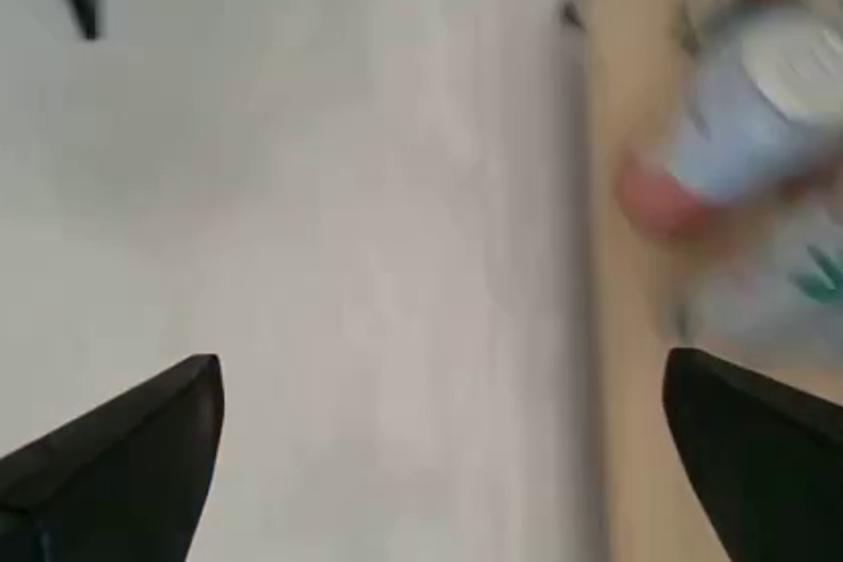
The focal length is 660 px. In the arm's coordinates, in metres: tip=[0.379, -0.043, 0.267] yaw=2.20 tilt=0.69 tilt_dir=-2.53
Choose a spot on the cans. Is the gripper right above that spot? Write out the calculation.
Cans: pixel (791, 89)
Where the gripper would land: (396, 468)
Gap right in the picture: about 0.142 m
Gap up in the picture: about 0.128 m
Picture right, in the arm's axes = (cos(yaw), sin(yaw)) = (cos(2.20), sin(2.20)) = (-0.589, 0.808)
Picture up, in the arm's axes = (-sin(yaw), cos(yaw)) = (-0.808, -0.589)
Move = gap right * picture right + gap up * picture up = 0.142 * (-0.589, 0.808) + 0.128 * (-0.808, -0.589) = (-0.187, 0.039) m
Target = tip + move = (0.379, -0.043) + (-0.187, 0.039) = (0.192, -0.004) m
Distance to move = sqrt((-0.187)^2 + 0.039^2) = 0.191 m
Lined up (within 0.02 m)? 0.191 >= 0.02, so no
